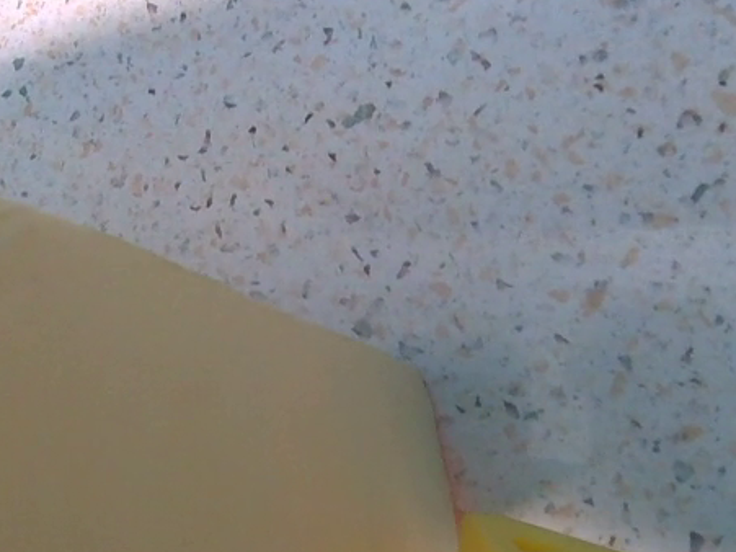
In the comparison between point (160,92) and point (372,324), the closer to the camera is point (372,324).
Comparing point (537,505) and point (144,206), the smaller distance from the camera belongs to point (537,505).
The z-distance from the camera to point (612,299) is 11.2 cm.
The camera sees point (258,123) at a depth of 14.4 cm.
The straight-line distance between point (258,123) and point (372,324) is 5.3 cm.
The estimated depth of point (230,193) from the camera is 14.4 cm.
